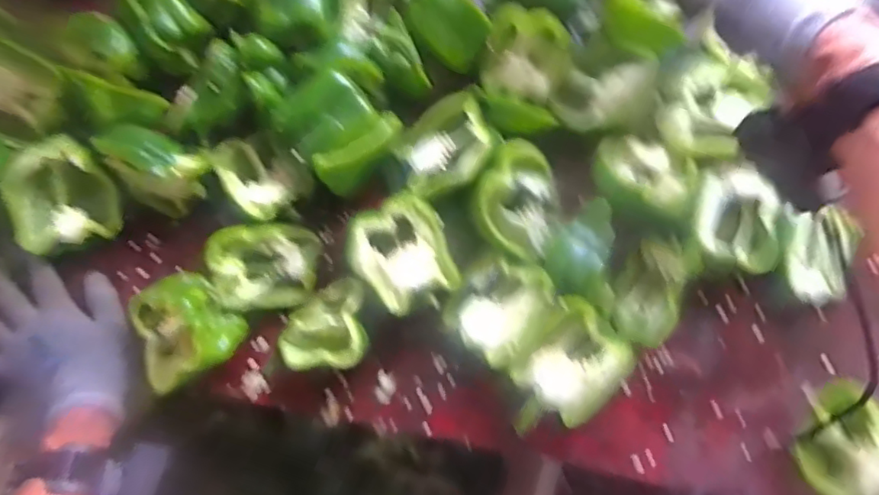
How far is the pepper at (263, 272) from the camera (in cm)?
49.0
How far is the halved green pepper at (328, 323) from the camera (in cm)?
48.7
